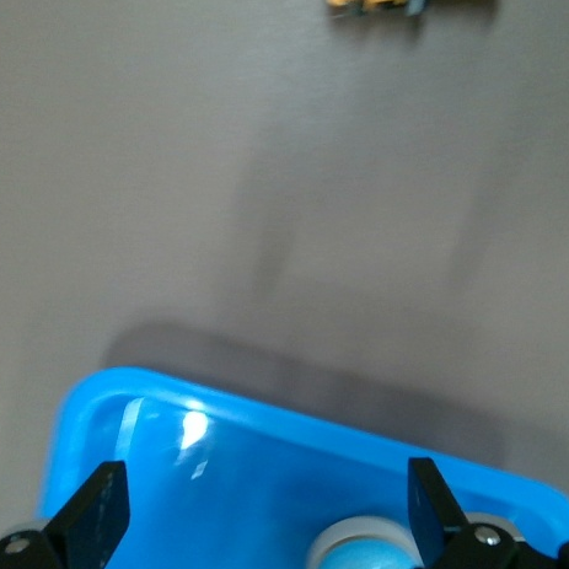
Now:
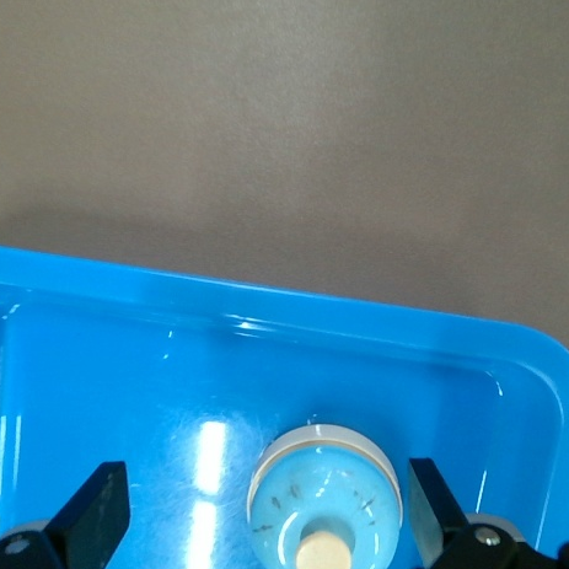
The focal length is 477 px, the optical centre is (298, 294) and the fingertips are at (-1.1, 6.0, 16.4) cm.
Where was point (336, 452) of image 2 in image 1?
[380, 544]
